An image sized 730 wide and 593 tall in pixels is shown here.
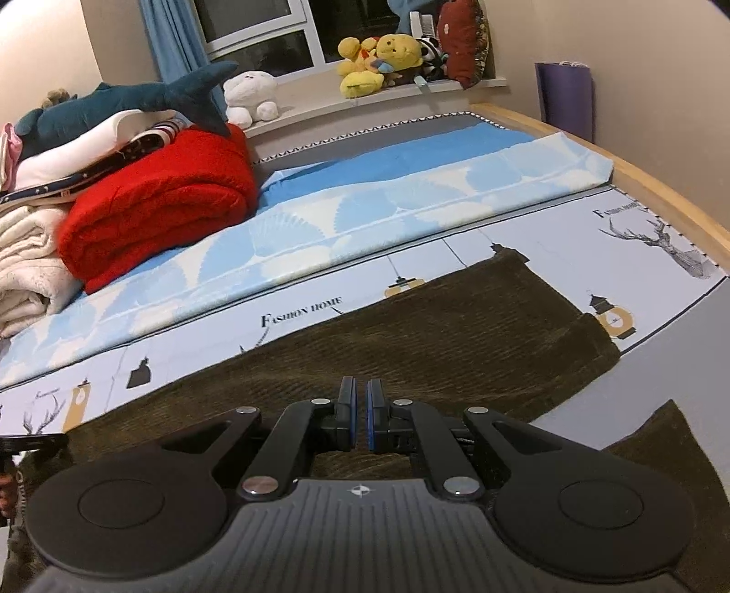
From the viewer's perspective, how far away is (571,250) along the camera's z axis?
1.493 feet

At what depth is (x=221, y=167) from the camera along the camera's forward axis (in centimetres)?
70.8

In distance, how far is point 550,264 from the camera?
44.7 centimetres

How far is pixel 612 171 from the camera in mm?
546

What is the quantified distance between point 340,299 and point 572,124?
103.9cm

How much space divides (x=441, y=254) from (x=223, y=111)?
3.633 ft

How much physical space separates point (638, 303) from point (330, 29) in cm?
205.5

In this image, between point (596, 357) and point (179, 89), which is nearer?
point (596, 357)

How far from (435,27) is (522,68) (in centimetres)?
54.4

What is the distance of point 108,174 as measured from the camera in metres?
0.669

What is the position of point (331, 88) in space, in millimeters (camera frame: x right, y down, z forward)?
(-142, -978, 1288)

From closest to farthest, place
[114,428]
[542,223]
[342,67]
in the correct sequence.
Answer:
[114,428] < [542,223] < [342,67]

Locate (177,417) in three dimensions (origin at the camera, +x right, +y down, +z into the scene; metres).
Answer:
(-0.246, 0.144, 0.388)

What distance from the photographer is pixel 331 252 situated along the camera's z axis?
22.79 inches

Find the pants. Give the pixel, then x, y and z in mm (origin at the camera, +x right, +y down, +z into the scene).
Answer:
(456,319), at (115, 14, 413)

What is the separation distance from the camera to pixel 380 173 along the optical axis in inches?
31.56

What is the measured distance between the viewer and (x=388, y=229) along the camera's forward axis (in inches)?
23.51

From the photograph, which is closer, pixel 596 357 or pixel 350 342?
pixel 596 357
